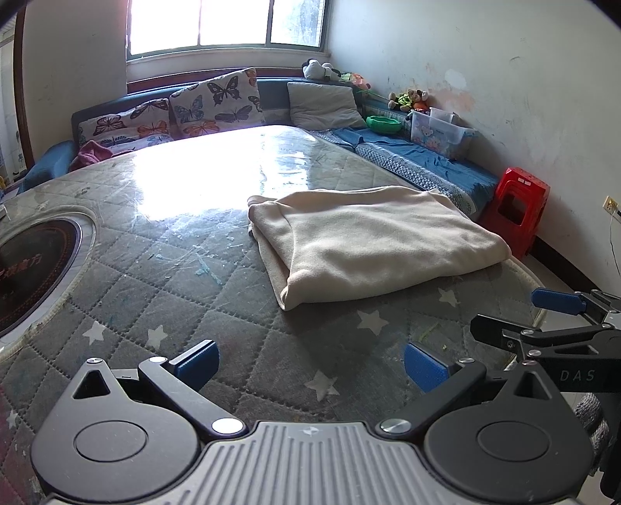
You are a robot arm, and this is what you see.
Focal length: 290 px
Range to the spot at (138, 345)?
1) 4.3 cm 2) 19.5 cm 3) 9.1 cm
2
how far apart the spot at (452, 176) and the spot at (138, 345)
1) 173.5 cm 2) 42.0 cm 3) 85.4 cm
1
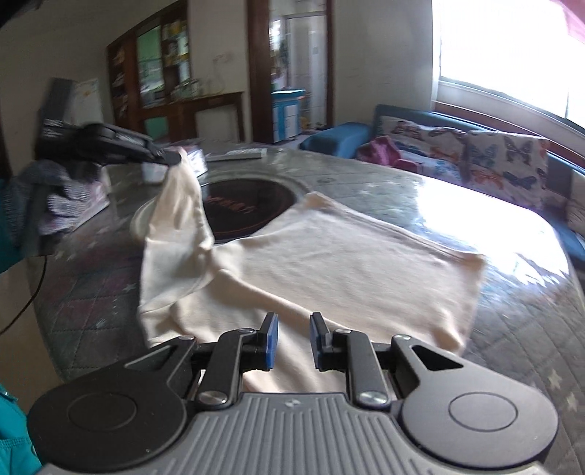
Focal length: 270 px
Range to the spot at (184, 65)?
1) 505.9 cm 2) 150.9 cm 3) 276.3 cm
3
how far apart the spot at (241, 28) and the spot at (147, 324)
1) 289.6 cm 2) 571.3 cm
1
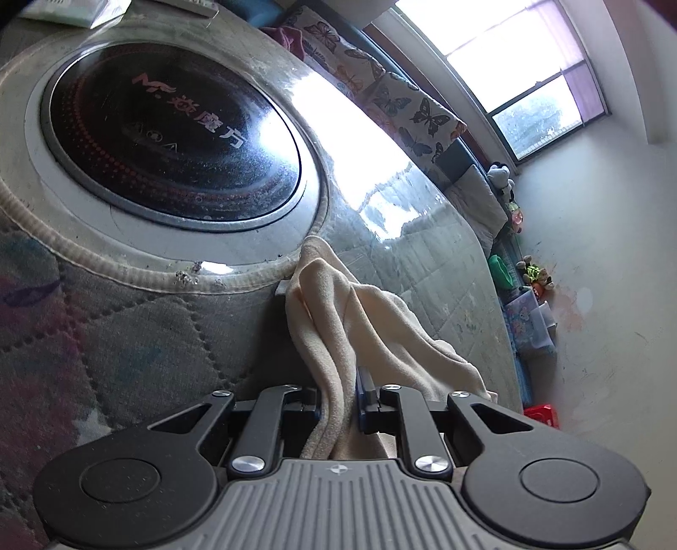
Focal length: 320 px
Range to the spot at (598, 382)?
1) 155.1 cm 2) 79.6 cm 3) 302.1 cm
1
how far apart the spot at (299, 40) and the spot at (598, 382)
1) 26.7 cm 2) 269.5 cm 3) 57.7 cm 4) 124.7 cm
2
